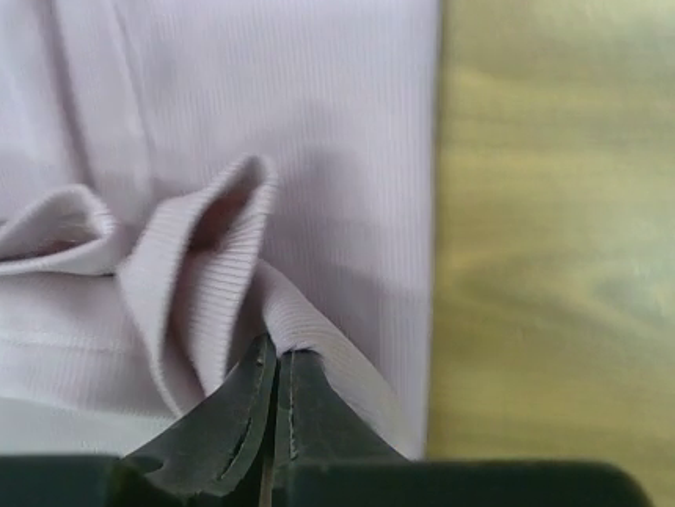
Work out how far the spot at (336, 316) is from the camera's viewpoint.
roughly 18.6 cm
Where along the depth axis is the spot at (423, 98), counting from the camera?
roughly 16.2 cm
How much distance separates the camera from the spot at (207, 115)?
roughly 17.7 cm
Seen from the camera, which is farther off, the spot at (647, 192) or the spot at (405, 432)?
the spot at (405, 432)
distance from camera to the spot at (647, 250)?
roughly 16.3 cm
